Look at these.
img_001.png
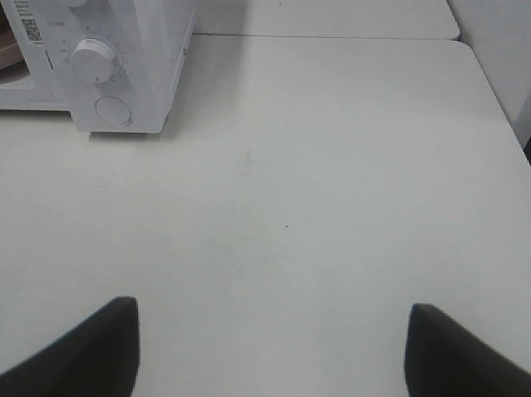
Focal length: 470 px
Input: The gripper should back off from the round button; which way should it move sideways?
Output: right
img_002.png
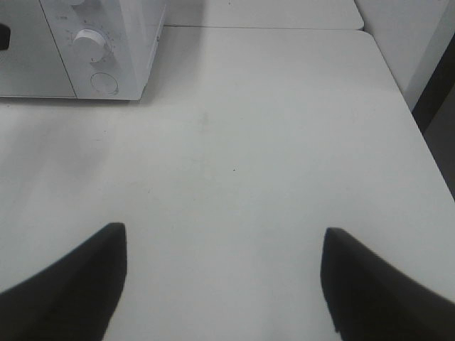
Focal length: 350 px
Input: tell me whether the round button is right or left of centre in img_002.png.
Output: left
